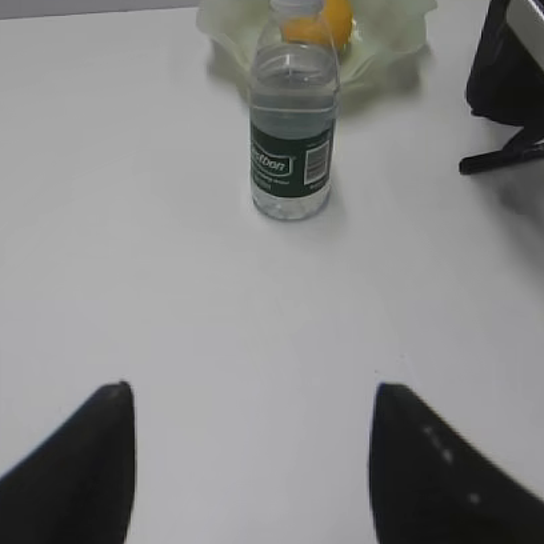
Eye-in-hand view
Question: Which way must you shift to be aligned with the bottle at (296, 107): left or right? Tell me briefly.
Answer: Right for the bottle at (296, 107).

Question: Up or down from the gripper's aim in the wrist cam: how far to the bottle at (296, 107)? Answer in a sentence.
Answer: Jog 0.6 inches up.

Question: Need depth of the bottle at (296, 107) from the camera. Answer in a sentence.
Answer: The camera is 16.0 inches from the bottle at (296, 107).

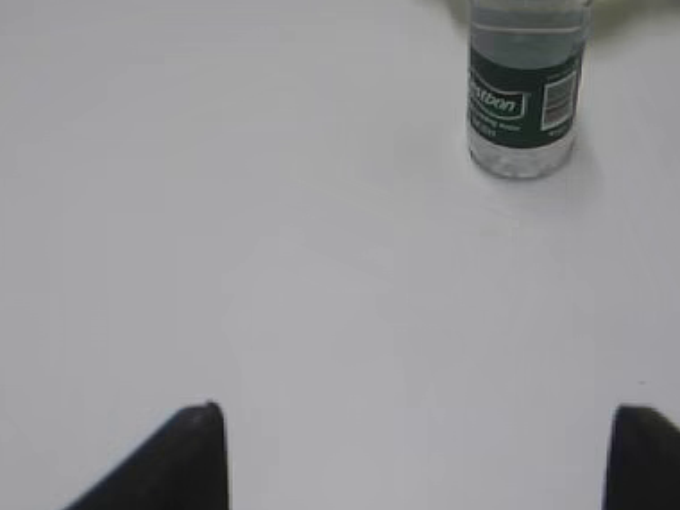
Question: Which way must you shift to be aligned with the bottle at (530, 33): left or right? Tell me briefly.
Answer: Right for the bottle at (530, 33).

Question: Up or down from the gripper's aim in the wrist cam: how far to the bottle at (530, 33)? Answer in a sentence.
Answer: Jog 0.7 inches up.

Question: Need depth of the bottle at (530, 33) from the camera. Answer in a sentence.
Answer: The camera is 16.0 inches from the bottle at (530, 33).

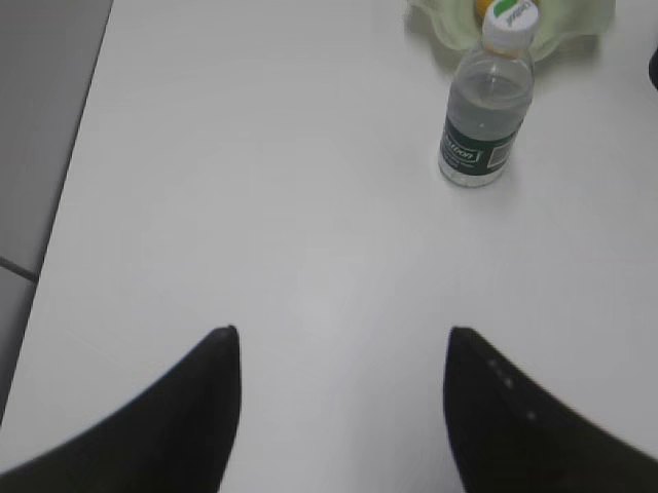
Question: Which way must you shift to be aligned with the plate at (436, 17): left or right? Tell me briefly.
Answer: Right for the plate at (436, 17).

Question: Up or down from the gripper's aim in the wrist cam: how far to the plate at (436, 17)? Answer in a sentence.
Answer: Jog 3.5 inches up.

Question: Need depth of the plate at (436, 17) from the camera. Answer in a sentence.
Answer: The camera is 19.2 inches from the plate at (436, 17).

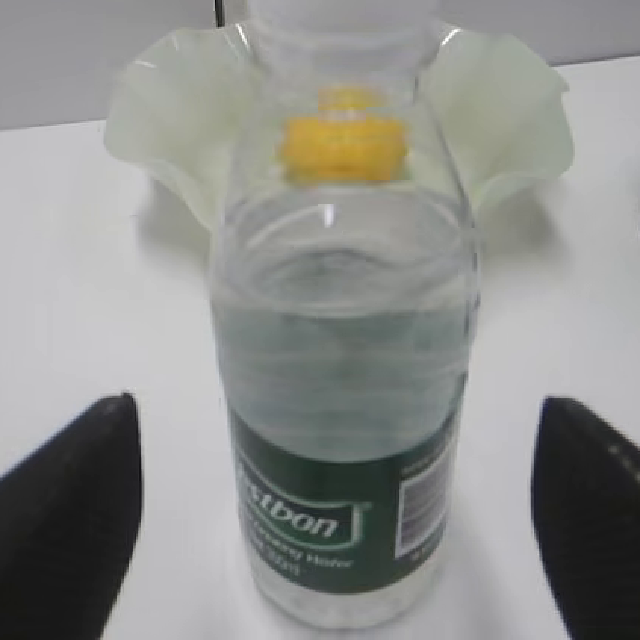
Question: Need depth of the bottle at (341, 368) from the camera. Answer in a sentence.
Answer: The camera is 5.6 inches from the bottle at (341, 368).

